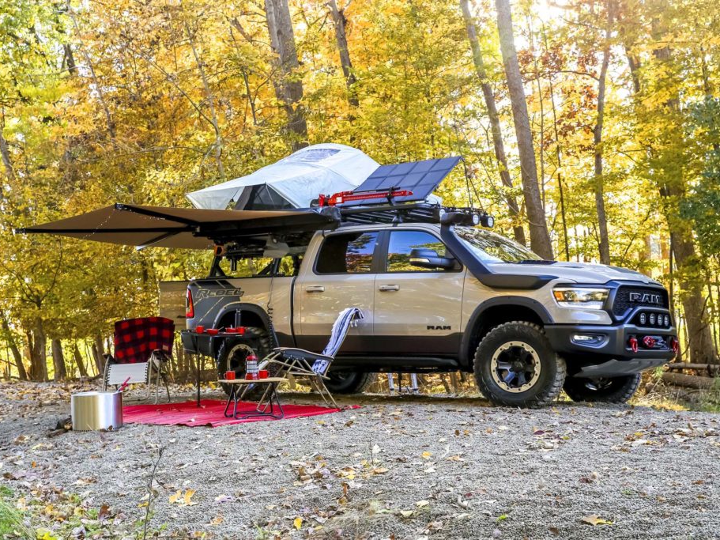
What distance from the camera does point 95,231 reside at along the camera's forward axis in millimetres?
10653

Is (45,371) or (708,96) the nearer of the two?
(708,96)

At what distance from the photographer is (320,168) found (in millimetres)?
10733

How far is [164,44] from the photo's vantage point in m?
15.3

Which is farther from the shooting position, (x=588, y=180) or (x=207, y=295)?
(x=588, y=180)

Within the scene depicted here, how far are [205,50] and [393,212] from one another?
24.5ft

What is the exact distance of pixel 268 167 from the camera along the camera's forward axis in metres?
11.1

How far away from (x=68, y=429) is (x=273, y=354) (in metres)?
2.14

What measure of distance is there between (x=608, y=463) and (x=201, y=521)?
254 cm

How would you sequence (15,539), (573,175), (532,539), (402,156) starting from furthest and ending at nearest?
(573,175), (402,156), (15,539), (532,539)

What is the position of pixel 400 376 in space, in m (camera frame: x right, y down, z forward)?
(0.54, 1.44, 11.45)

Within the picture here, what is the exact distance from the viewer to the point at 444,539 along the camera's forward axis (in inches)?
169

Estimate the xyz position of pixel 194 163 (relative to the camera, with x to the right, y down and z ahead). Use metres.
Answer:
(-3.05, -1.97, 15.71)

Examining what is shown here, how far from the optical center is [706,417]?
735cm

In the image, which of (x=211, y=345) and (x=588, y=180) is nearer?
(x=211, y=345)

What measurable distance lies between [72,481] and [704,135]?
11.0 meters

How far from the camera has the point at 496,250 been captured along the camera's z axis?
882 centimetres

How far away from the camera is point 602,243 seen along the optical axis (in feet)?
56.7

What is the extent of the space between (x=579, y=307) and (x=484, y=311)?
95 cm

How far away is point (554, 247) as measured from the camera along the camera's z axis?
75.7ft

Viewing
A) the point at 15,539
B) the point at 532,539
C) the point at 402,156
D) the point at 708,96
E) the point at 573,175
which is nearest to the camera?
the point at 532,539

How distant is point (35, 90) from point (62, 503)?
17381 mm

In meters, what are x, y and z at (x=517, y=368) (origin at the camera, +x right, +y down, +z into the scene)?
(1.51, 0.94, 8.12)
